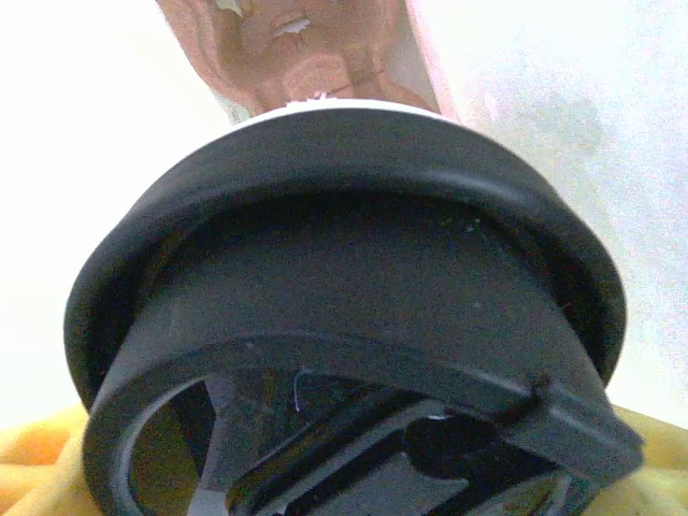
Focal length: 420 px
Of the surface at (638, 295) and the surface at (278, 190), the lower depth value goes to the surface at (278, 190).
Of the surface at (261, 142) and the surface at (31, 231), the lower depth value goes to the surface at (261, 142).
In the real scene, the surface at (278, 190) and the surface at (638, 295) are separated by 14 inches, point to point.
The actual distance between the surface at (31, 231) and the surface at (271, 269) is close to 12 inches.
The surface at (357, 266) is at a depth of 2 inches.
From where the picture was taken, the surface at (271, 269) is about 2 inches away.
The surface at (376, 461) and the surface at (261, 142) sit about 2 inches from each other.
